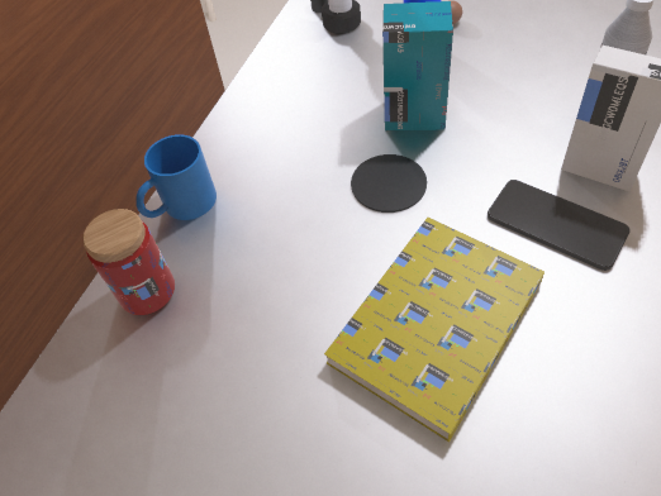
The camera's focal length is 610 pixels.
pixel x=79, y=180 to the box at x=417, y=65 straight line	28.3 inches.
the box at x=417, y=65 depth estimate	31.4 inches.
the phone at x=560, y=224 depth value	30.1 inches.
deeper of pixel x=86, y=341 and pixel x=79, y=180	Pixel x=79, y=180.
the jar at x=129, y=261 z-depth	26.0 inches.
